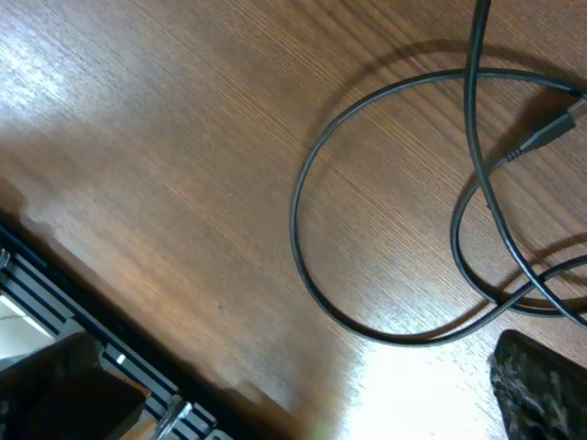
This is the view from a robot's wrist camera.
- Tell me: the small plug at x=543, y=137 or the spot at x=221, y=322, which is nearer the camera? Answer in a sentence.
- The small plug at x=543, y=137 is in front.
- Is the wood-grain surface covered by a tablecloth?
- No, it is bare.
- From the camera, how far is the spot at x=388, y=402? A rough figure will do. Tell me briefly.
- Maybe 34cm.
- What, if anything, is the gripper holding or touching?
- The gripper does not appear to be holding anything.
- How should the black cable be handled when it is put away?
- Coil it loosely, avoiding sharp bends.
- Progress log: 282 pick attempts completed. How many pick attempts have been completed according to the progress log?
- 282 pick attempts
